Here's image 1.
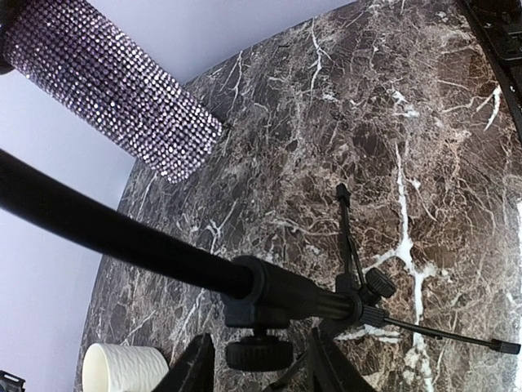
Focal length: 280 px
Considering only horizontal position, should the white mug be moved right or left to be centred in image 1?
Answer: Right.
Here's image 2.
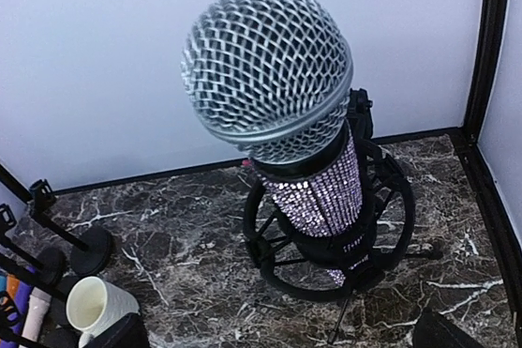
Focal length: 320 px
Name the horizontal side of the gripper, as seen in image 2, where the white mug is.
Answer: Left.
